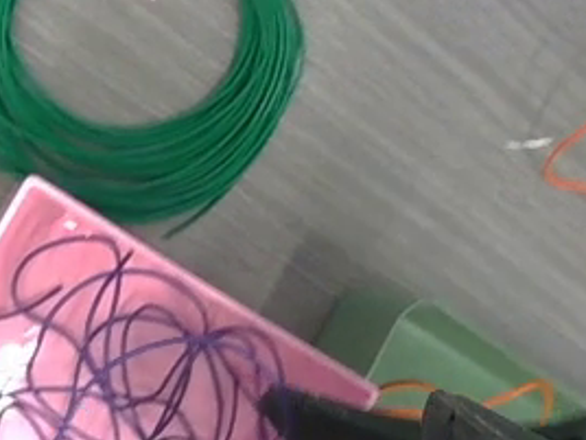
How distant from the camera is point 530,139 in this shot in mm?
425

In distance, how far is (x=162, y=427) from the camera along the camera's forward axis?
35.5cm

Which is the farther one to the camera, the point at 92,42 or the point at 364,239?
the point at 364,239

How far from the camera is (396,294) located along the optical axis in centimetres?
40.2

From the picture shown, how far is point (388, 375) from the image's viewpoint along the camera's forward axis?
0.399 m

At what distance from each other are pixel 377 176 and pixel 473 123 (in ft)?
0.178

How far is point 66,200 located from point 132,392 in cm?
11.2

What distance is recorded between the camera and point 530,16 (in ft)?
1.385

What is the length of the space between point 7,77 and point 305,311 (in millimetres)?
161

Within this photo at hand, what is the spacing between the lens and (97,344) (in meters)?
0.345

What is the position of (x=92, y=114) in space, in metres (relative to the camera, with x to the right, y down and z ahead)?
(-0.081, -0.042, 0.346)

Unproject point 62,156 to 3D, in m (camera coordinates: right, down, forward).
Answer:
(-0.091, -0.025, 0.335)

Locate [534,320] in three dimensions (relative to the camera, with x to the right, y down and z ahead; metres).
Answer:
(0.117, 0.050, 0.431)

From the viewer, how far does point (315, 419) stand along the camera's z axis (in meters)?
0.281

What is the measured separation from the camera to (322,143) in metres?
0.385

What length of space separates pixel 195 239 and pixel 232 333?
4.3cm

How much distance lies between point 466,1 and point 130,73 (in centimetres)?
15.9

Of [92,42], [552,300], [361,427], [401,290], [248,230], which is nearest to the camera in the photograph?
[361,427]

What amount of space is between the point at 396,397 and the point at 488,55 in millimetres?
162

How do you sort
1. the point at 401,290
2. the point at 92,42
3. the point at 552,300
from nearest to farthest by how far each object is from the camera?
the point at 92,42
the point at 401,290
the point at 552,300

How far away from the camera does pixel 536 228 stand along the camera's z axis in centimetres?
42.9

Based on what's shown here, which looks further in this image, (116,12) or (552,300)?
(552,300)

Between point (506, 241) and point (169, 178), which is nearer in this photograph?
point (169, 178)
